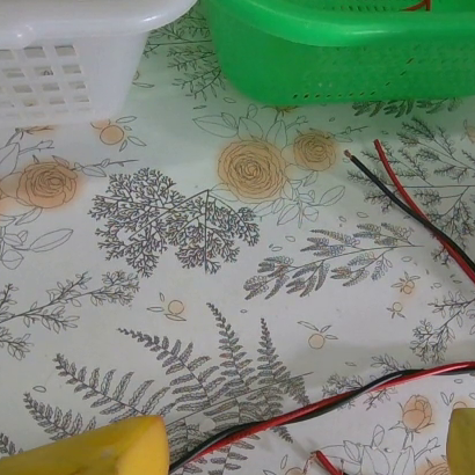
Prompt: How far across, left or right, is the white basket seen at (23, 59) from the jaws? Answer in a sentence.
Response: Lining my fingers up with the white basket seen at (23, 59) takes a sideways move of 3.9 inches left.

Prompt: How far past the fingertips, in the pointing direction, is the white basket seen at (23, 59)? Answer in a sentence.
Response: Moving straight along its axis, the tool tip reaches the level of the white basket seen at (23, 59) after 4.0 inches.

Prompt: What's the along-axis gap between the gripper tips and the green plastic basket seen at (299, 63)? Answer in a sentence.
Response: Along the gripper's pointing direction, the green plastic basket seen at (299, 63) lies ahead of the fingertips by 6.7 inches.

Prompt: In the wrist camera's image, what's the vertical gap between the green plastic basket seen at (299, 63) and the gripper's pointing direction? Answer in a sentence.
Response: According to the wrist camera, the green plastic basket seen at (299, 63) sits relative to the claw's center line at 2.6 inches up.

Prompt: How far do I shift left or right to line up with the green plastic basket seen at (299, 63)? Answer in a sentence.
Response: The left/right displacement of the green plastic basket seen at (299, 63) relative to the tool tip is 0.1 inches left.

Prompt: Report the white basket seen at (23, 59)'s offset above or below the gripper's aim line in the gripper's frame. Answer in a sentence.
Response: From the hand camera's perspective, the white basket seen at (23, 59) is offset from the gripper centerline by 2.7 inches up.

